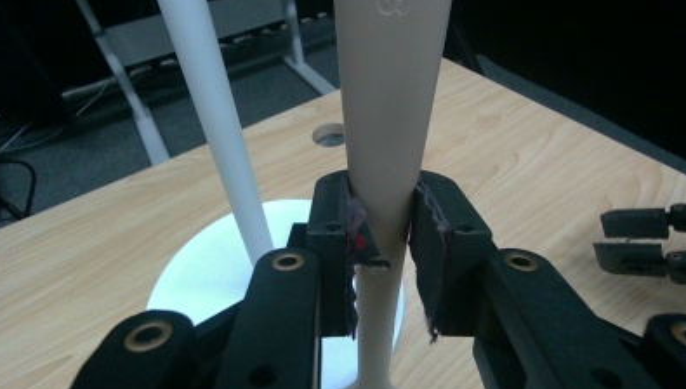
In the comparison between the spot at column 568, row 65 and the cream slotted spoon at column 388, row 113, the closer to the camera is the cream slotted spoon at column 388, row 113.
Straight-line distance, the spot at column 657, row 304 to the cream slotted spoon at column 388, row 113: 33.3 centimetres.
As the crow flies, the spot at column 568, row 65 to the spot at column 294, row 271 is 152.5 centimetres.
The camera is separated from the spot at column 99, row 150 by 138.5 centimetres.
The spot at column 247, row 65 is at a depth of 178.2 centimetres.
